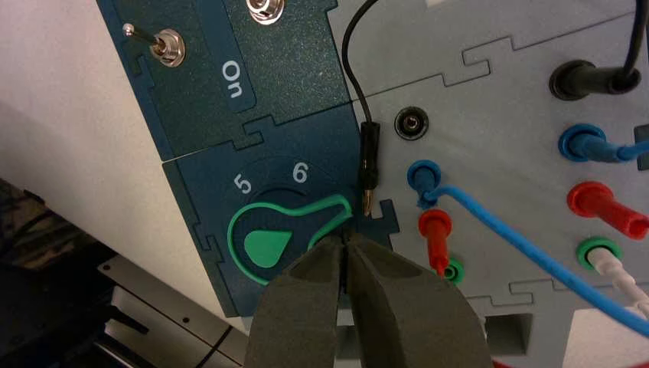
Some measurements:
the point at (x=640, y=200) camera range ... 11.8 cm
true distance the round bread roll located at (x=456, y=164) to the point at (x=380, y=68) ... Round bread roll not visible
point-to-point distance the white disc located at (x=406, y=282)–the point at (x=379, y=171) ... No white disc in view
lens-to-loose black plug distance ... 13.9 cm
